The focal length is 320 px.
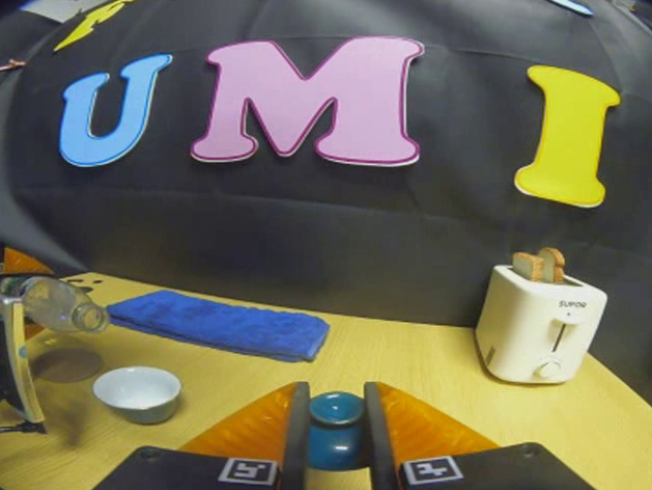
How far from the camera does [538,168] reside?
1.369 ft

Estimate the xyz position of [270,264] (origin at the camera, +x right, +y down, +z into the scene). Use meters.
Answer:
(-0.099, 0.037, 0.549)

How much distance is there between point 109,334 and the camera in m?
0.372

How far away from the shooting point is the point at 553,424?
0.216m

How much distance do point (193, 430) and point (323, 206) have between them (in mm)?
400

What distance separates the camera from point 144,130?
49.6 cm

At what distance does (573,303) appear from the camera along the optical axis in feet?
0.922

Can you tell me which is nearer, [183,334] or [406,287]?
[183,334]

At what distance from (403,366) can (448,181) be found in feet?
1.045

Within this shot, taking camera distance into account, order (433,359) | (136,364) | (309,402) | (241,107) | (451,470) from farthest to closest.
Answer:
1. (241,107)
2. (433,359)
3. (136,364)
4. (309,402)
5. (451,470)

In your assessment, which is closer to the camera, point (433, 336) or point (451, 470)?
point (451, 470)

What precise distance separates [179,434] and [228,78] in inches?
22.77

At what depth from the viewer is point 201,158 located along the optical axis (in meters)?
0.500

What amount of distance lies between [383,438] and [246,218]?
487mm

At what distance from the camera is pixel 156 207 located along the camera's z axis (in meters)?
0.549

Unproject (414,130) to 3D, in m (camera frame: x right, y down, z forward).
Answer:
(0.132, -0.204, 0.438)

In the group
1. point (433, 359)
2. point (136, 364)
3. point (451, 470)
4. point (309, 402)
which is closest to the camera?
point (451, 470)

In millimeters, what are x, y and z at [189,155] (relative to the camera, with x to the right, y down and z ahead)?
(-245, -191, 504)

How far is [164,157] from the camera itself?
512 millimetres

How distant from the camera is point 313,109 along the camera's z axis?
1.470 feet

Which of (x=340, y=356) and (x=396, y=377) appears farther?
(x=340, y=356)

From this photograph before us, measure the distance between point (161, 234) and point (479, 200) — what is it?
23.16 inches

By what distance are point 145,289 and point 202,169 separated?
1.047 feet
